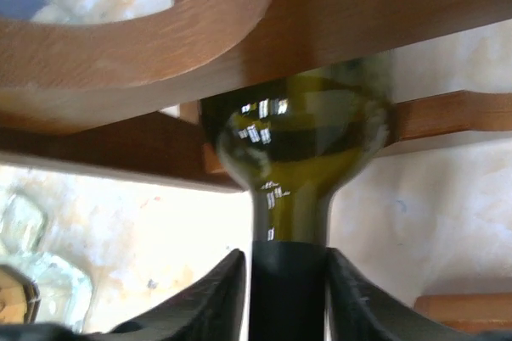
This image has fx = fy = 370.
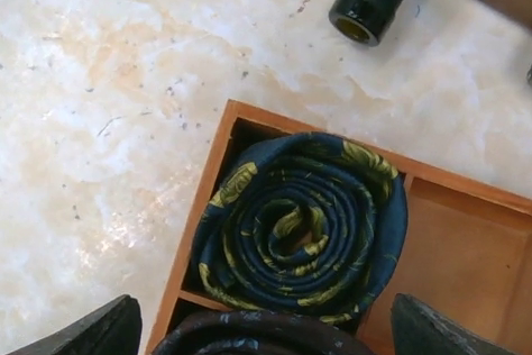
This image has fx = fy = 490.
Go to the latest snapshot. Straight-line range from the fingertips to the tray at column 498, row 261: 0.168 meters.
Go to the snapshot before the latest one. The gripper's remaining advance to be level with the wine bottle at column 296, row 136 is 0.013 meters.
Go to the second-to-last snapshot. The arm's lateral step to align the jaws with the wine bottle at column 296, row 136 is 0.004 meters right.
